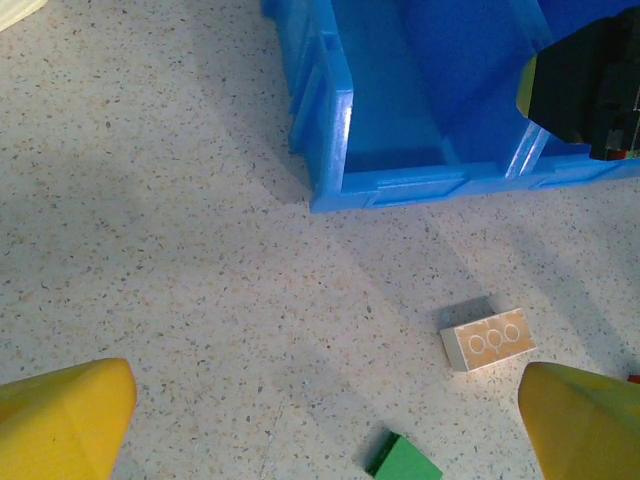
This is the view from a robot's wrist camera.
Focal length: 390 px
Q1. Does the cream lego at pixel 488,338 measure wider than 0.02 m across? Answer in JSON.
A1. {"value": true}

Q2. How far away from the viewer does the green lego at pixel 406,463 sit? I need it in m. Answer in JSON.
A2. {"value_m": 0.248}

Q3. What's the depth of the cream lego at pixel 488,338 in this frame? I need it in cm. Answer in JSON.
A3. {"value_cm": 28.2}

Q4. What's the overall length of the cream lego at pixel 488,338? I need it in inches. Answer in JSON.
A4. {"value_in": 2.6}

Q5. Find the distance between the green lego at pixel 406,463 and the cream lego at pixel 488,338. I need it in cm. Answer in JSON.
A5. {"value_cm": 10.4}

